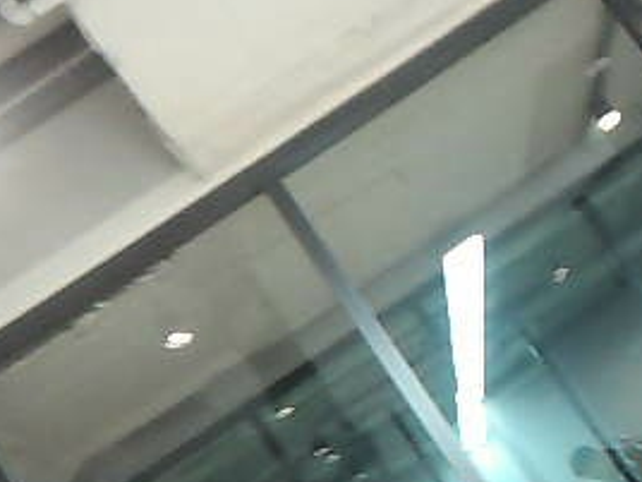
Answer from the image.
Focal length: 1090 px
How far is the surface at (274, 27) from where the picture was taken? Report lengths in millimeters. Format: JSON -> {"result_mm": 2639}
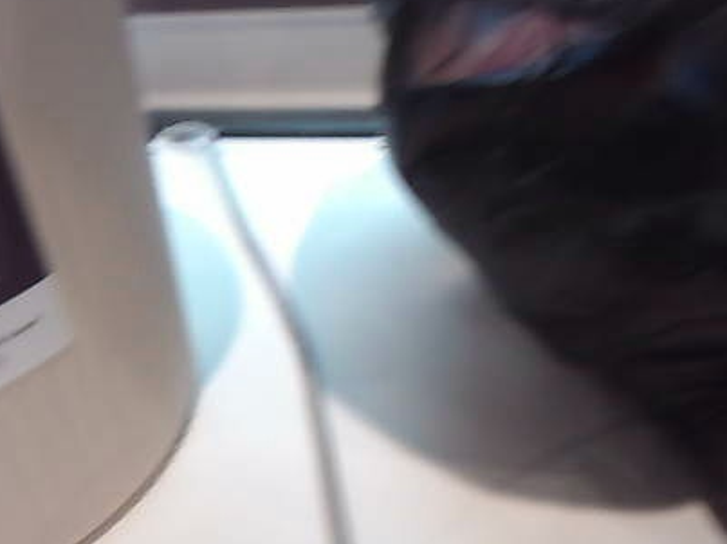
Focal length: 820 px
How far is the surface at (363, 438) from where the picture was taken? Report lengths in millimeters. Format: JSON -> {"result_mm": 301}
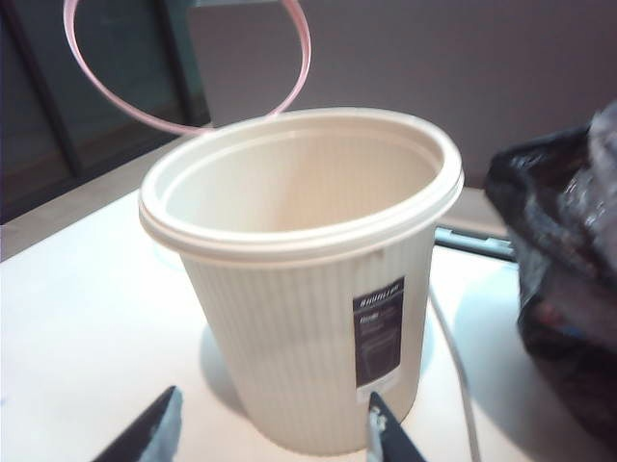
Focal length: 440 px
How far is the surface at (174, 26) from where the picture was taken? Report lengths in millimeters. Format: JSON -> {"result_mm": 3449}
